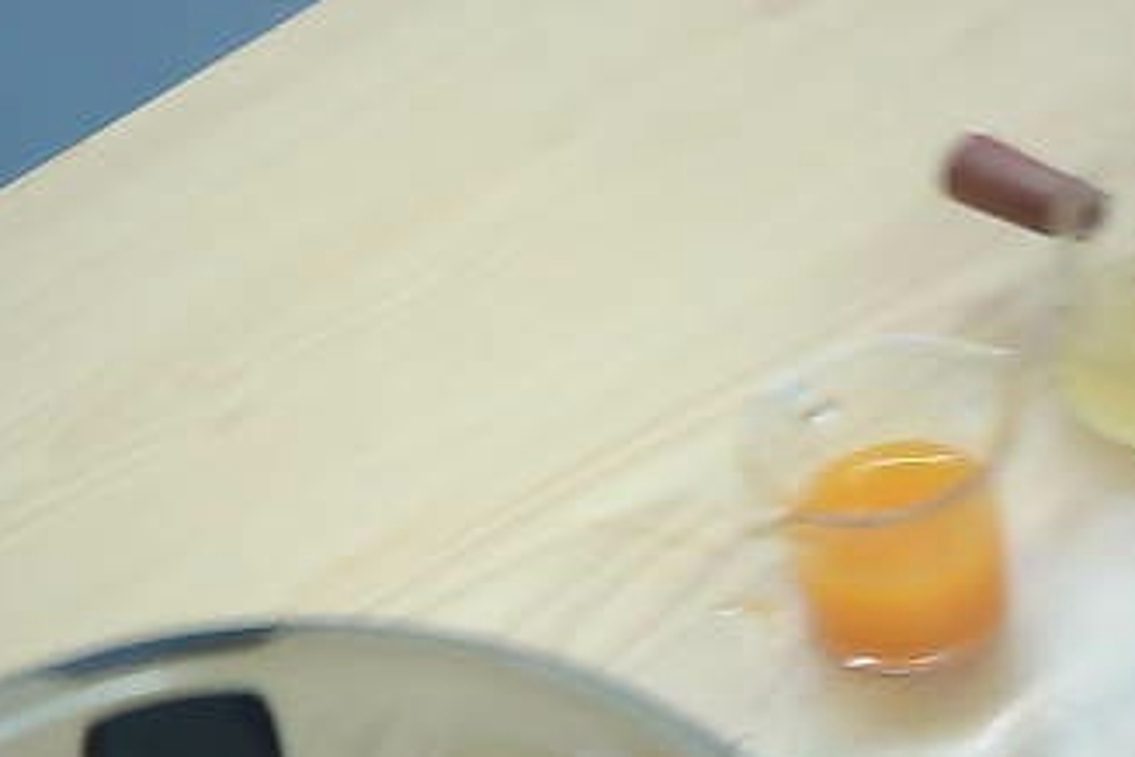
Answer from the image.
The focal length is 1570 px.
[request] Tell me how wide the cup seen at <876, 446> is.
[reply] about 5.2 cm
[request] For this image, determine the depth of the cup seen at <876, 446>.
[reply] about 38.2 cm
